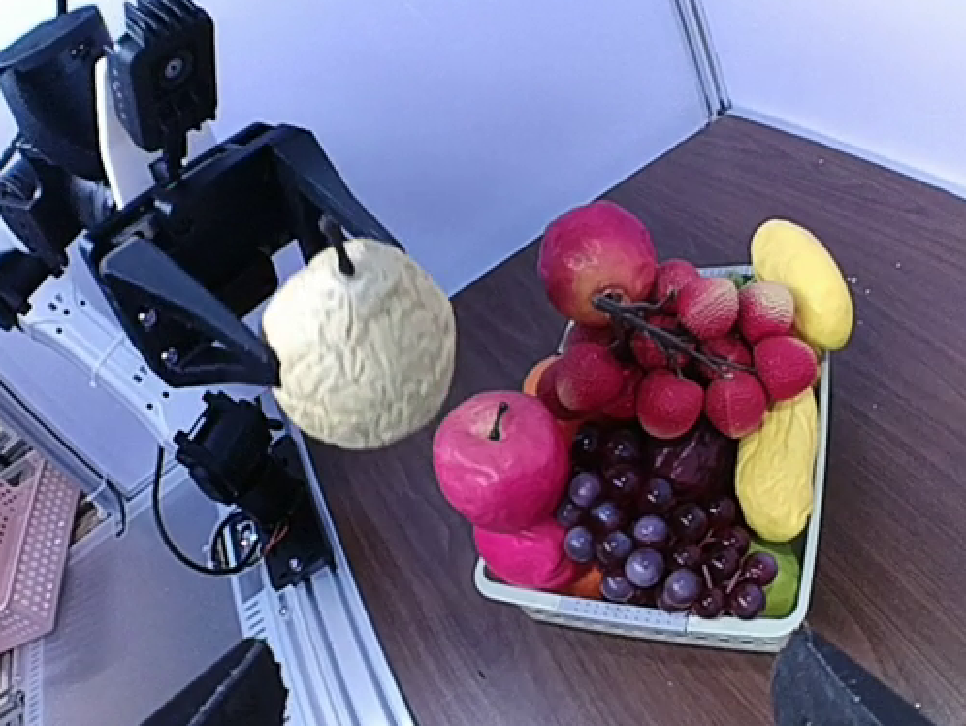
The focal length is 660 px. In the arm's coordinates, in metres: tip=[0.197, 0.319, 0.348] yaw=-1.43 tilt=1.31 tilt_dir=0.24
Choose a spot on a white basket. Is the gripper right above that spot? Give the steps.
White basket: pixel (650, 614)
Spot straight below the gripper: below the picture
Error right in the picture ≈ -0.024 m
Error up in the picture ≈ 0.126 m
Picture right, in the arm's axes = (cos(yaw), sin(yaw)) = (cos(-1.43), sin(-1.43)) = (0.140, -0.990)
Picture up, in the arm's axes = (-sin(yaw), cos(yaw)) = (0.990, 0.140)
Move = error right × picture right + error up × picture up = -0.024 × (0.140, -0.990) + 0.126 × (0.990, 0.140) = (0.121, 0.041) m
Target = tip + move = (0.197, 0.319) + (0.121, 0.041) = (0.318, 0.360) m
Distance to move = √(0.121² + 0.041²) = 0.128 m
Lined up (within 0.02 m)? 0.128 ≥ 0.02, so no
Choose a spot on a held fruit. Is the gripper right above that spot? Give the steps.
Held fruit: pixel (361, 342)
Spot straight below the gripper: below the picture
Error right in the picture ≈ -0.056 m
Error up in the picture ≈ 0.112 m
Picture right, in the arm's axes = (cos(yaw), sin(yaw)) = (cos(-1.43), sin(-1.43)) = (0.140, -0.990)
Picture up, in the arm's axes = (-sin(yaw), cos(yaw)) = (0.990, 0.140)
Move = error right × picture right + error up × picture up = -0.056 × (0.140, -0.990) + 0.112 × (0.990, 0.140) = (0.103, 0.071) m
Target = tip + move = (0.197, 0.319) + (0.103, 0.071) = (0.300, 0.390) m
Distance to move = √(0.103² + 0.071²) = 0.125 m
Lined up (within 0.02 m)? 0.125 ≥ 0.02, so no
